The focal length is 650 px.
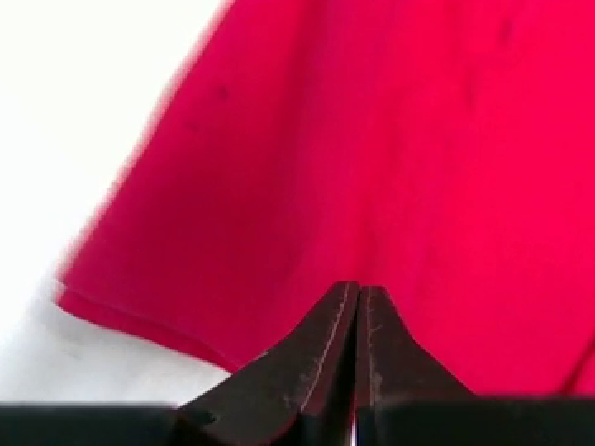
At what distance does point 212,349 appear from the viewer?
20.5cm

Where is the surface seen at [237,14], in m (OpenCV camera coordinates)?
(-0.017, -0.061, 0.191)

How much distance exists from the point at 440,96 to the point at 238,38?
0.063 meters

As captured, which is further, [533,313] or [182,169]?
[533,313]

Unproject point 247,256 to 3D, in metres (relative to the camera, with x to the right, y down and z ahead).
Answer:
(-0.014, 0.010, 0.197)

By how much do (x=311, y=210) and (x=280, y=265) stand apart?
1.9cm

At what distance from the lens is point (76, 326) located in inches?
7.91

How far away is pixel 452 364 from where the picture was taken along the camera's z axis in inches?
8.68

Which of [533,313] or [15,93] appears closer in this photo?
[15,93]

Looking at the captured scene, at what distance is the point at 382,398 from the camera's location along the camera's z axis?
0.081 meters

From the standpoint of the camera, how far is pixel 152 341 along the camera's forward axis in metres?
0.204

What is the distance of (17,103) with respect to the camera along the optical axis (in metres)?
0.188

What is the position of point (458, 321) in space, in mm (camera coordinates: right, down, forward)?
(56, 34, 218)

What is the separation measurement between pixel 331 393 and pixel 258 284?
0.114 metres

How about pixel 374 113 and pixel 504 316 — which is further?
pixel 504 316

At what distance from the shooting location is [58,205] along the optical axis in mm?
194

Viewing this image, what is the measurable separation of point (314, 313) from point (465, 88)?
0.108 m

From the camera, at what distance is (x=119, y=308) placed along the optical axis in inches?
7.82

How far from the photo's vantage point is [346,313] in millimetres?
121

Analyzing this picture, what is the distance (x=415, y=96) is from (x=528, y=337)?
0.097m

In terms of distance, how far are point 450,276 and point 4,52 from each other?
0.148 meters
